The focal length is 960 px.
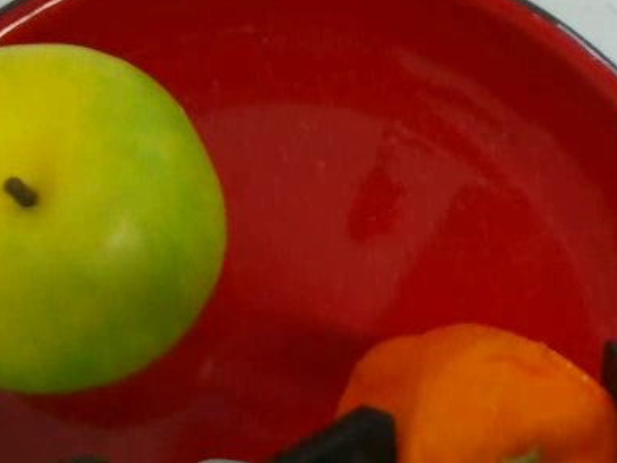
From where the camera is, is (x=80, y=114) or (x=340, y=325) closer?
(x=80, y=114)

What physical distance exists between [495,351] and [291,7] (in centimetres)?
11.8

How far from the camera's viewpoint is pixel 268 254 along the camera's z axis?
0.26m

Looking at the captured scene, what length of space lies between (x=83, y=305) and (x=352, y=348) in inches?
3.20

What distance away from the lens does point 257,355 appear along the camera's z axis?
0.810 ft

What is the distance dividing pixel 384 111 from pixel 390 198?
0.081ft

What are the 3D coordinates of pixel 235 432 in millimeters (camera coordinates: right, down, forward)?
(-18, 51, 241)

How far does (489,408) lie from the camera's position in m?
0.17

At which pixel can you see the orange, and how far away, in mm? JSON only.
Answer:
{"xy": [517, 397], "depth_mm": 168}

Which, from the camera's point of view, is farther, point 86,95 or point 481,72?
point 481,72

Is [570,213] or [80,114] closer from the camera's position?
[80,114]

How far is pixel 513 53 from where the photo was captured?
0.817 ft

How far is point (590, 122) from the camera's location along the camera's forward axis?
247 millimetres

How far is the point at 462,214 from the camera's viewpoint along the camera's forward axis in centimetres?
26.1

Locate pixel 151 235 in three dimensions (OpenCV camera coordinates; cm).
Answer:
(-3.2, 0.1, 19.4)

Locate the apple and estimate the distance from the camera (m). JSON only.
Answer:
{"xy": [37, 213], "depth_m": 0.189}

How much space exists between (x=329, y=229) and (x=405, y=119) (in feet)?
0.12

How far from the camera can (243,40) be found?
0.857 ft

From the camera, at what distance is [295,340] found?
0.815 ft

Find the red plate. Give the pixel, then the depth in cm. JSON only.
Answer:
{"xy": [452, 111], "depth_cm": 26.2}
